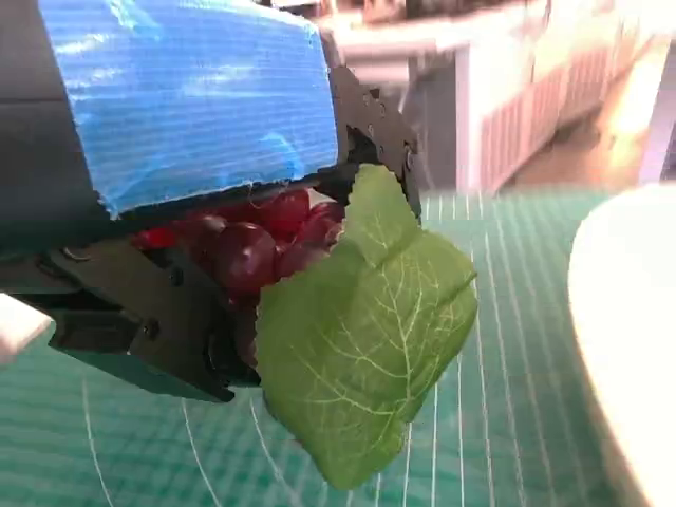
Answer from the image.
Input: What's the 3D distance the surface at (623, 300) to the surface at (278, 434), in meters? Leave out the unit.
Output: 0.162
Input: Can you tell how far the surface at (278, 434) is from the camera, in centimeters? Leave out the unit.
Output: 17.3
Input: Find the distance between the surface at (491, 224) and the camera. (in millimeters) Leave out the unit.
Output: 306
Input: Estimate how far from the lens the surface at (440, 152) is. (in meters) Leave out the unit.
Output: 1.885
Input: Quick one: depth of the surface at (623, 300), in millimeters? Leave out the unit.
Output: 182
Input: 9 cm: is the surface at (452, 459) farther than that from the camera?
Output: yep
